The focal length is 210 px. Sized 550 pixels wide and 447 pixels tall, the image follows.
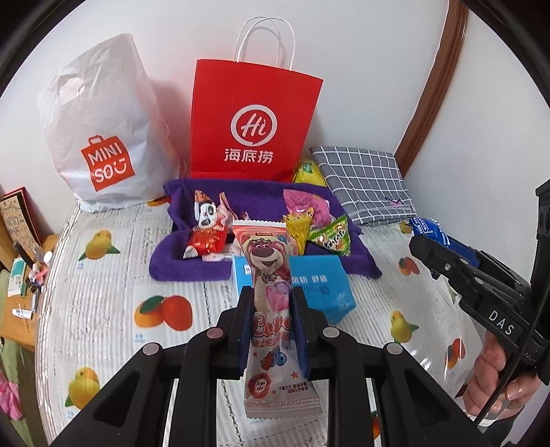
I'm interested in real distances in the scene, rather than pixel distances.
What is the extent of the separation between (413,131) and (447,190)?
0.235m

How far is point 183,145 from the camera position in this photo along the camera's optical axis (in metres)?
0.428

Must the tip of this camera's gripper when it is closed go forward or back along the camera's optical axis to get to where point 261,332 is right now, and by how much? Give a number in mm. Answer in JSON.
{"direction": "back", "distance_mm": 37}

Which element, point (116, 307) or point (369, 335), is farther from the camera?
point (369, 335)

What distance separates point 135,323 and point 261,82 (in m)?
0.410

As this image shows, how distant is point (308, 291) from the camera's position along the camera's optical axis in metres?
0.250

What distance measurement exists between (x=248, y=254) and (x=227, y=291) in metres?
0.188

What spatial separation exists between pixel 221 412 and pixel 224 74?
0.466 metres

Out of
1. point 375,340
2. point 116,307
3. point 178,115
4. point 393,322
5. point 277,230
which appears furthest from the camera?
point 178,115

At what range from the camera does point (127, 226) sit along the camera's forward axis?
1.048 feet

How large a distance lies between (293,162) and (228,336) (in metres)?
0.413

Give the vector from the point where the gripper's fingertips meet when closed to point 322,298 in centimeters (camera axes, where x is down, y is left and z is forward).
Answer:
(3.8, -6.4, 11.7)

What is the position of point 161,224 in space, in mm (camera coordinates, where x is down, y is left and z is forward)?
(-26, 193, 339)

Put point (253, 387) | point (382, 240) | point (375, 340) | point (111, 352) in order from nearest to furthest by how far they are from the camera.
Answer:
1. point (253, 387)
2. point (111, 352)
3. point (375, 340)
4. point (382, 240)

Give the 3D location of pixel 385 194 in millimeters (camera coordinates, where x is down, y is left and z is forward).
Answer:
(-131, -334, 544)

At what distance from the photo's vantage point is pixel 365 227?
475 millimetres

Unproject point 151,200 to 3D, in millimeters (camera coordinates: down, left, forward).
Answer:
(-78, 239, 372)

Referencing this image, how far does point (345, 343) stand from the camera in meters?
0.067

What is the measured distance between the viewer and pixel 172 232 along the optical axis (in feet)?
0.955

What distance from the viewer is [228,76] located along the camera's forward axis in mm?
259

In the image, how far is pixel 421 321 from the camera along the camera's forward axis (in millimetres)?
314

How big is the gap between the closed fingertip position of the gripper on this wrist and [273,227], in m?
0.046

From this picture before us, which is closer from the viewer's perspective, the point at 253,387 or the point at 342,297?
the point at 253,387

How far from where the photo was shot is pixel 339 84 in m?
0.409

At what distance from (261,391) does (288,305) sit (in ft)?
0.151

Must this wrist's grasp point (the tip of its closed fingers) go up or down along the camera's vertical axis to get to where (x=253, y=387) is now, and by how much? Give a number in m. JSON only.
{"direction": "down", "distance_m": 0.032}

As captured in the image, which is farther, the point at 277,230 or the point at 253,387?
the point at 277,230
